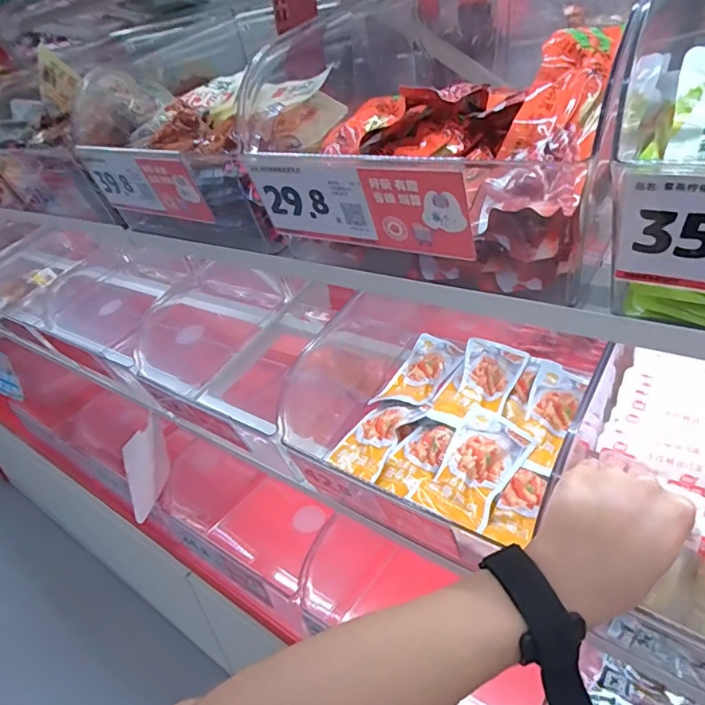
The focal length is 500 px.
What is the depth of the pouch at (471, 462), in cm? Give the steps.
Edges: (504, 419), (444, 519)
Actual span ~ 11.0 cm
Span in pixels = sqrt((504 - 444)**2 + (519 - 419)**2) = 117 px
Distance = focal length * actual span / span in pixels = 500 * 11.0 / 117 = 47.0 cm
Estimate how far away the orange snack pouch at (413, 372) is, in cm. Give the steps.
Edges: (424, 333), (371, 403)
Actual span ~ 10.7 cm
Span in pixels = sqrt((424 - 371)**2 + (403 - 333)**2) = 88 px
Distance = focal length * actual span / span in pixels = 500 * 10.7 / 88 = 60.8 cm
